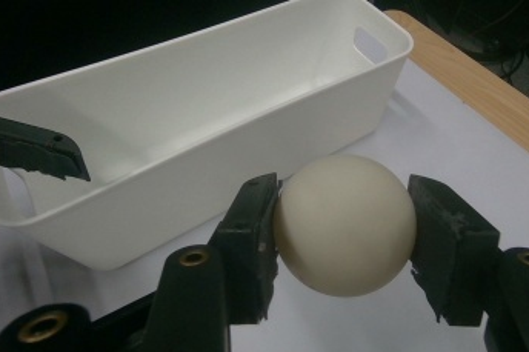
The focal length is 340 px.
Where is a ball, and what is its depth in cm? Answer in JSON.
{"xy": [345, 225], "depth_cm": 7.8}
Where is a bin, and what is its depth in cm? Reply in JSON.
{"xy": [183, 99], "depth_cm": 27.0}
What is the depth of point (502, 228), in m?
0.270
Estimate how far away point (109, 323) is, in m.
0.061
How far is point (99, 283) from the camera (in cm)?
23.1
